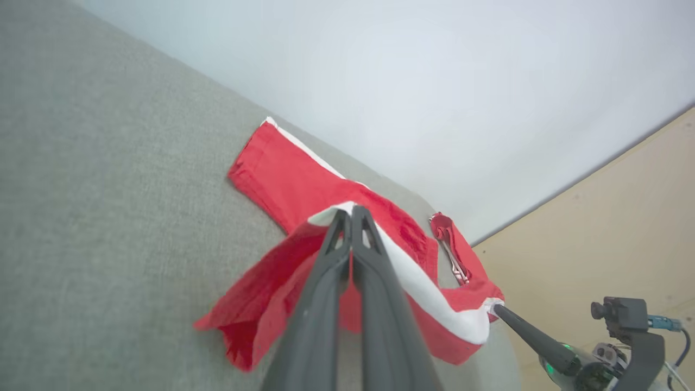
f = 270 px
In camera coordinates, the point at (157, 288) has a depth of 0.169 m.
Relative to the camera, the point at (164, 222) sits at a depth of 0.196 m.
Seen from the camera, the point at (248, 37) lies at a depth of 0.480 m.
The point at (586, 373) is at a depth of 0.246 m.
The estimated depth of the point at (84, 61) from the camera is 0.232 m.
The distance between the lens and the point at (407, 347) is 0.056 m.
